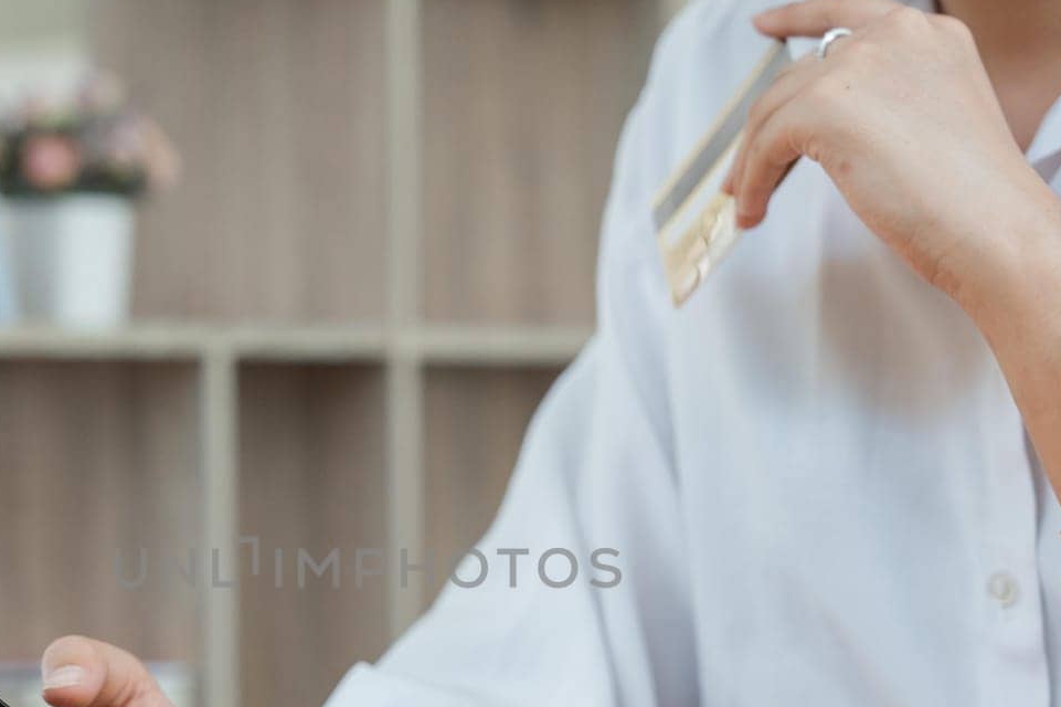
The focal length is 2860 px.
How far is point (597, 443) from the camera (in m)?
1.06
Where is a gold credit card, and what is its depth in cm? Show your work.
Pixel: (698, 191)
Endpoints: (672, 301), (775, 43)
Size in pixels = sqrt((775 - 672)**2 + (301 - 43)**2) = 278 px
Real size ~ 9.4 cm
Depth = focal length * real size / size in pixels = 2860 * 9.4 / 278 = 96.7 cm
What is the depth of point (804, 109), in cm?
90.0
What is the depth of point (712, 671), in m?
1.02
